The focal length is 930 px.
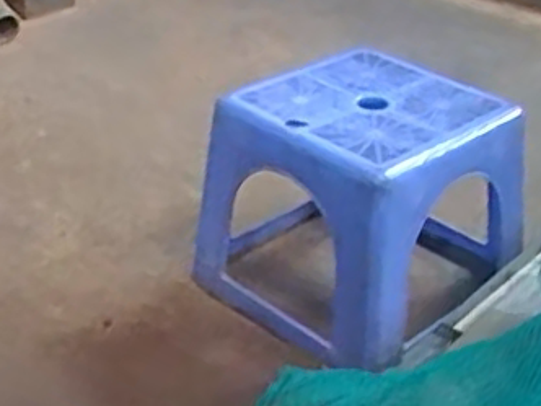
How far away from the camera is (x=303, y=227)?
1.068m

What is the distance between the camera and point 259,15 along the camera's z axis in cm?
168.5

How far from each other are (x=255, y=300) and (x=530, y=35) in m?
1.050

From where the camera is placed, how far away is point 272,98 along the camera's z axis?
872mm

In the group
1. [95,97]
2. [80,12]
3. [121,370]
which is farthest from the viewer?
[80,12]

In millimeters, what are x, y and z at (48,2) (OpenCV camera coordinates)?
(-381, -345, 1648)

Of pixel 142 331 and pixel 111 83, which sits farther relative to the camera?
pixel 111 83

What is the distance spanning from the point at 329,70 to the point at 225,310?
0.856ft

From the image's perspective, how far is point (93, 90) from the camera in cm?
137.8

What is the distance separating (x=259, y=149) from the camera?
839 mm

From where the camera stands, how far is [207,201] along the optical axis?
3.010 ft

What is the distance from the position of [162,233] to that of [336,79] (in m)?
0.268

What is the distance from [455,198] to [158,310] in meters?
0.439

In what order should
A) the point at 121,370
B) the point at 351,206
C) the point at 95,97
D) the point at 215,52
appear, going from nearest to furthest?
the point at 351,206 → the point at 121,370 → the point at 95,97 → the point at 215,52

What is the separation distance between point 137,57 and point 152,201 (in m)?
0.504

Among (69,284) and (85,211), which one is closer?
(69,284)

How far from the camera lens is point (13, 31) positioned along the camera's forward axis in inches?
59.49

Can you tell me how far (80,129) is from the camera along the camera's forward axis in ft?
4.188

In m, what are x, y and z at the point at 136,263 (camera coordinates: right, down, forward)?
(-0.140, 0.063, 0.998)

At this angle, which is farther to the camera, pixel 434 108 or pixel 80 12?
pixel 80 12

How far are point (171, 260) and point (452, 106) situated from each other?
1.111ft

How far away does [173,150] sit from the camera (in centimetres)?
123.1

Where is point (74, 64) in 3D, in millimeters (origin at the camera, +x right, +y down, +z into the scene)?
(-300, -213, 1466)
